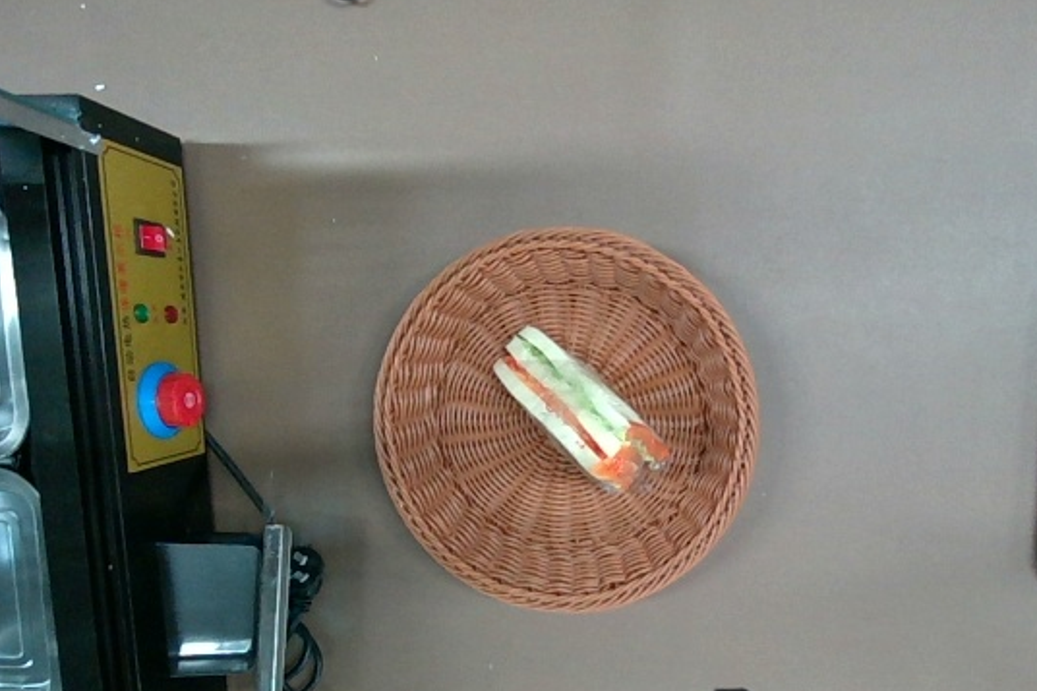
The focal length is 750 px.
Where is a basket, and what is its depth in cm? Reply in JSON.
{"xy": [447, 531], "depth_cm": 60.4}
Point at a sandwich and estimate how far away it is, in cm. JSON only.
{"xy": [579, 407], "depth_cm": 51.9}
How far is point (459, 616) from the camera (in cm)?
65.8
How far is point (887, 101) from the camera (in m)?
0.580
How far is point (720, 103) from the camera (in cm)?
58.6
